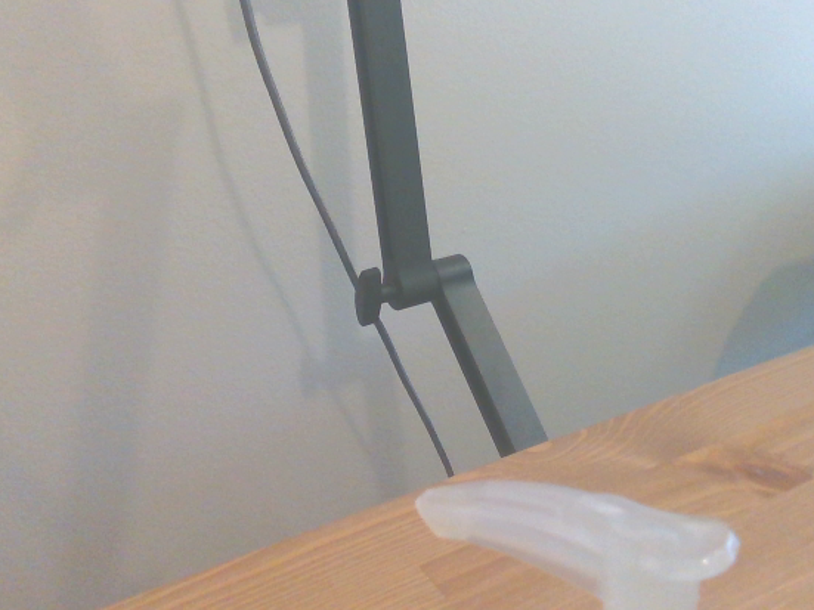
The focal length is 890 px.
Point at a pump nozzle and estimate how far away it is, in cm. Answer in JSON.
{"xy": [579, 536], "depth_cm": 35.9}
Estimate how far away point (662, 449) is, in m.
0.43
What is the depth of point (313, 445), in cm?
75.2
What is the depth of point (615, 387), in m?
0.91
